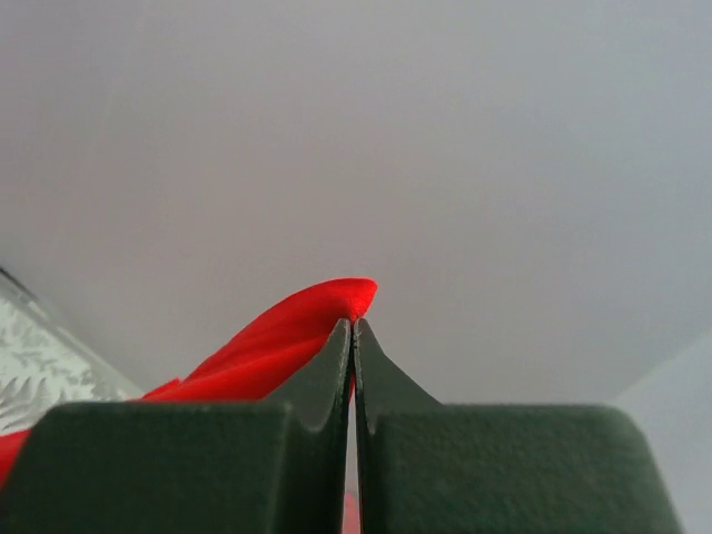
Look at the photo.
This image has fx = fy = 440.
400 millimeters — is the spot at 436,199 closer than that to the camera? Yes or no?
no
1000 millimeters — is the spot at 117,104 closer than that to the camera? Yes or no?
yes
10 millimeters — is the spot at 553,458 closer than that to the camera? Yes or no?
no
